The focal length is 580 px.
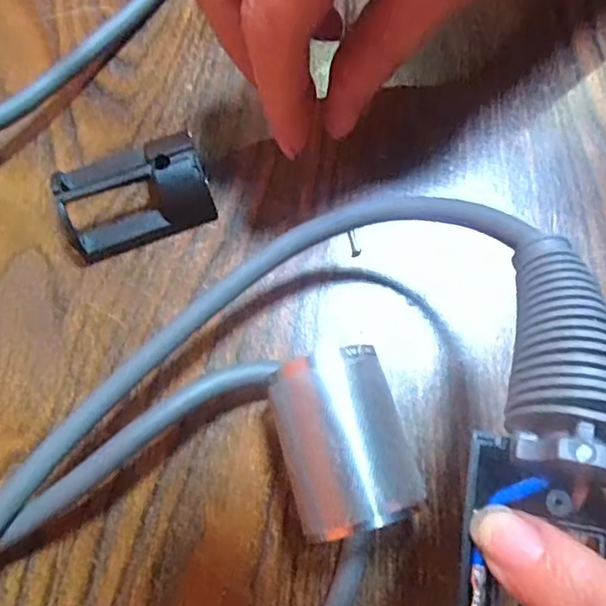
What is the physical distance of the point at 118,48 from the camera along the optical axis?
20.1cm

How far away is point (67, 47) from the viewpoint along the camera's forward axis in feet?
0.660

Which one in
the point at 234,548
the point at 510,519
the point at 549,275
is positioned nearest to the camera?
the point at 510,519

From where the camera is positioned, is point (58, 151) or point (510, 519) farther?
point (58, 151)

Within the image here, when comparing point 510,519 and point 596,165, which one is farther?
point 596,165

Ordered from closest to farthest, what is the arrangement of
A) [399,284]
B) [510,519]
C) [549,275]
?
1. [510,519]
2. [549,275]
3. [399,284]

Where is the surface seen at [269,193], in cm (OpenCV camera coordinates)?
(-1.1, -3.5, 18.3)

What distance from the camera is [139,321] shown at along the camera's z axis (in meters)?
0.173

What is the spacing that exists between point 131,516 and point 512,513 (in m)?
0.102

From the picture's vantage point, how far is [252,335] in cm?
17.1

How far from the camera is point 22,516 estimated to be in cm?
14.1

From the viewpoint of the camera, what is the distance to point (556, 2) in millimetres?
203

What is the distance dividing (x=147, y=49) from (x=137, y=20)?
0.011 m

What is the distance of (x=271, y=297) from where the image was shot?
0.572 feet

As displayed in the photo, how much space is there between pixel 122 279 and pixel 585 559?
0.139 meters

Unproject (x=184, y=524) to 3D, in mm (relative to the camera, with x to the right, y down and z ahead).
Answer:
(-32, 59, 155)

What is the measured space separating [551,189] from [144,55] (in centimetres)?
14.4

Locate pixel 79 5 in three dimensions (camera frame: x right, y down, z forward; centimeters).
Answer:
(-8.0, -10.6, 20.6)

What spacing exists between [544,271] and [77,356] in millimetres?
128

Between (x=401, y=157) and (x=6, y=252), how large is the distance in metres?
0.128

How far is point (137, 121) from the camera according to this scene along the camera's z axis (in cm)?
19.3

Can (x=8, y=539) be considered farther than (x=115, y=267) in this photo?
No

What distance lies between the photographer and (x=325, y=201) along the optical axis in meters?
0.180
